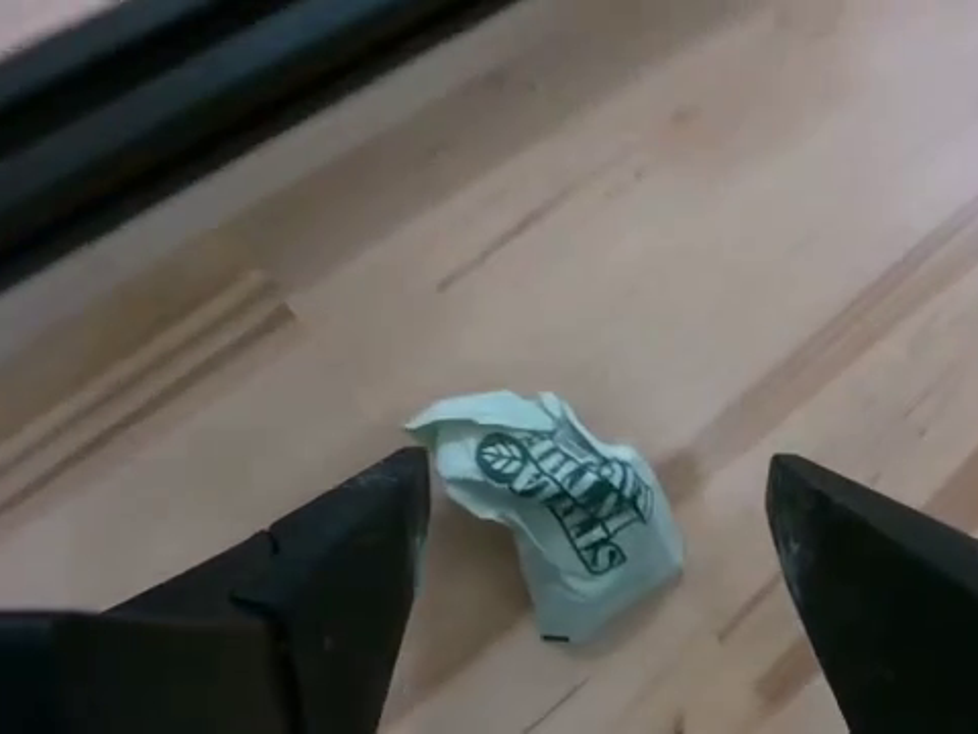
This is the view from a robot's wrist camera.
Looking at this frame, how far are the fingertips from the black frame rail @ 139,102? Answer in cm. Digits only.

9.7

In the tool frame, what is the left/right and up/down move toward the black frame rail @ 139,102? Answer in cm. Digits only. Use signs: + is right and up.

-7.5, 6.0

